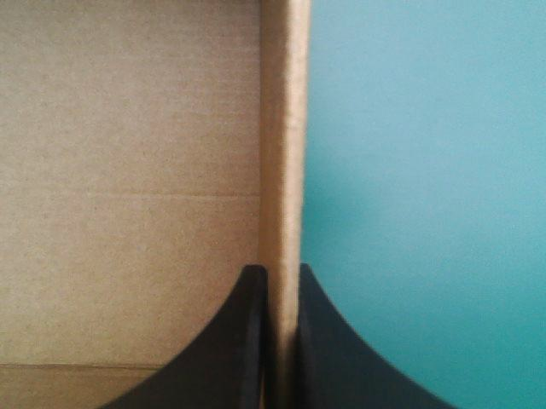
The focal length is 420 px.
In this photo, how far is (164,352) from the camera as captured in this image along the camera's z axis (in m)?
0.193

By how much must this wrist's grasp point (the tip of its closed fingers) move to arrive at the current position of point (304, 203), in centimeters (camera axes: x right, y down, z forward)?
(1.4, -2.4, 7.0)

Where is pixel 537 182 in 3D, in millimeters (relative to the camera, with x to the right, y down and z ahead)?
(120, -1, 192)

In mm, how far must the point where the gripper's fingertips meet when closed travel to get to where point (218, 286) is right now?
74

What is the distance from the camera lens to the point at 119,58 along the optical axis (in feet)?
0.576

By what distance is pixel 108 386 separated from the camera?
0.607ft

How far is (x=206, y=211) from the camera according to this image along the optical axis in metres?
0.187

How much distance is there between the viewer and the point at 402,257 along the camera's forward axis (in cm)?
19.6

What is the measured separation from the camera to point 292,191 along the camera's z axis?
84mm

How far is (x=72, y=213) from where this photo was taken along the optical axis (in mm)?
184

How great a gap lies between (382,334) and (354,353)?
13.7 cm

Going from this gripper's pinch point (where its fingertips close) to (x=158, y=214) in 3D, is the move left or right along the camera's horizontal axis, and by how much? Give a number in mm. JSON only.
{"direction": "left", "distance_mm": 51}

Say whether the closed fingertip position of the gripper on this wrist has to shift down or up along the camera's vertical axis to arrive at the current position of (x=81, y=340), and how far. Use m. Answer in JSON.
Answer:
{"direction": "down", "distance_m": 0.039}

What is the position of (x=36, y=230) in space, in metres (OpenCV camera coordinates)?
(-0.102, 0.020, 0.184)

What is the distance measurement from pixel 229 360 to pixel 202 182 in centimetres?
11.8

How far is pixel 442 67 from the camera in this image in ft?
0.608

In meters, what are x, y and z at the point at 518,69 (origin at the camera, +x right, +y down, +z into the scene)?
(0.107, -0.050, 0.186)

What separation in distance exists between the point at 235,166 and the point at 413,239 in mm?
88

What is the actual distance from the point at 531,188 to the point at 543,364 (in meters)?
0.086

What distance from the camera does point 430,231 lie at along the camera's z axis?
19.5cm

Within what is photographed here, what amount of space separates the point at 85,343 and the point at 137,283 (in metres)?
0.037

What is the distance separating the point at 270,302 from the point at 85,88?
12.5cm
